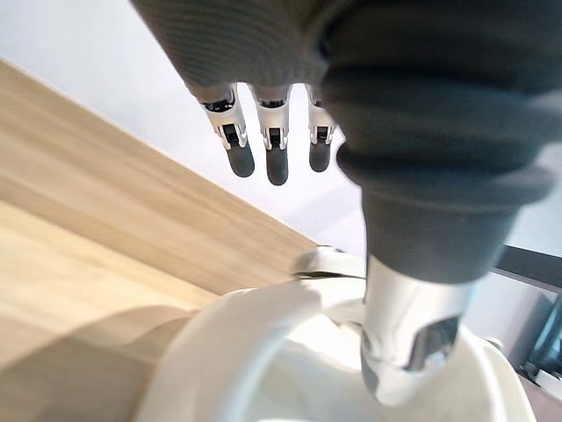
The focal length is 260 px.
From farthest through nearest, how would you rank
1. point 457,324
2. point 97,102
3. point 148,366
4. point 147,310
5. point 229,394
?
point 97,102 → point 147,310 → point 148,366 → point 229,394 → point 457,324

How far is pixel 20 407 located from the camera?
74 mm

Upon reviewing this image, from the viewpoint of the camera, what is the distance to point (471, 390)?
0.133 metres

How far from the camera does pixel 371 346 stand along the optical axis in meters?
0.075

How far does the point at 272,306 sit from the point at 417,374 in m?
0.060

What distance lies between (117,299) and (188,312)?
0.039 meters

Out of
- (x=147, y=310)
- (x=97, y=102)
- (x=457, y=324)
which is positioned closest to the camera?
(x=457, y=324)

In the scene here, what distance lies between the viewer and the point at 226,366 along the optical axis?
10.0 cm

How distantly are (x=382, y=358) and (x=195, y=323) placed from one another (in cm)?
9.2

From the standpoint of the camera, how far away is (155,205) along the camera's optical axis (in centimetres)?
15.5

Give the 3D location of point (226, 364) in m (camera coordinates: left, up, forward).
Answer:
(0.023, -0.055, 0.100)

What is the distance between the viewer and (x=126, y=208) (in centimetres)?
14.9

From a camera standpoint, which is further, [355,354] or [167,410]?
[355,354]

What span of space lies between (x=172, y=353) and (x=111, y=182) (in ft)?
0.316

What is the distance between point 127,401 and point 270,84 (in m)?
0.120

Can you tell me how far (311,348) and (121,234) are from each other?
12.3 cm

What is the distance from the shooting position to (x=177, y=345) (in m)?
0.122

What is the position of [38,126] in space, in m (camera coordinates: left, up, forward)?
(0.126, 0.046, 0.132)

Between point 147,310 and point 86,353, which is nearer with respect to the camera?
point 86,353

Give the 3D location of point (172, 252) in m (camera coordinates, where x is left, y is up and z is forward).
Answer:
(0.070, -0.021, 0.160)

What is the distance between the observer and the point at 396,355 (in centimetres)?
7.1

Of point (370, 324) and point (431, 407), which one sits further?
point (431, 407)

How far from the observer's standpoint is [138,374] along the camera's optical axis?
10.9 centimetres
